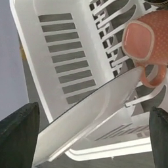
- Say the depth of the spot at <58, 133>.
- approx. 0.272 meters
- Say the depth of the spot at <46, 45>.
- approx. 0.524 meters
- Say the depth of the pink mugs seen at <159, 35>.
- approx. 0.337 meters
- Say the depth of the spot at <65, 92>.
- approx. 0.516 meters
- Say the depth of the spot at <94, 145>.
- approx. 0.424 meters
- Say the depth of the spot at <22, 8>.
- approx. 0.514 meters
